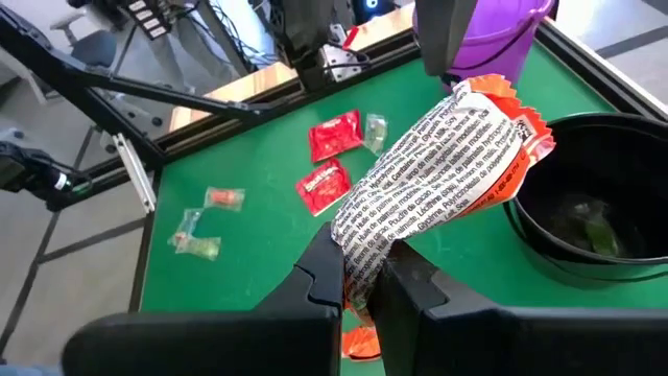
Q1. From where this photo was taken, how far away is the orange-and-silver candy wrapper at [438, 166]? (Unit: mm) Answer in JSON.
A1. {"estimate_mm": 79}

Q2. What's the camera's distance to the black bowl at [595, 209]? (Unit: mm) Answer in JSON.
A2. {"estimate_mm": 354}

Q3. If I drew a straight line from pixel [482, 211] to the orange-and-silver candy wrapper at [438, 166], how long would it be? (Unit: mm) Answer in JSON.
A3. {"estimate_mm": 373}

